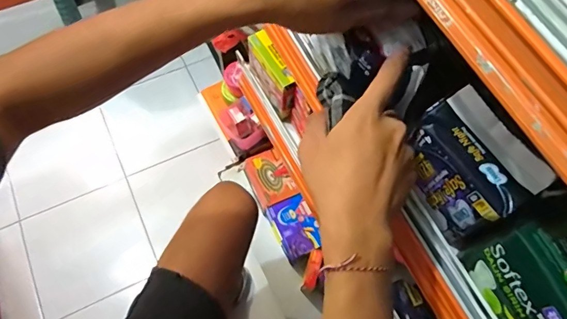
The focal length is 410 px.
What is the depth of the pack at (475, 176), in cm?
35.5
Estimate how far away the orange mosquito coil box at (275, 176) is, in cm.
102.2
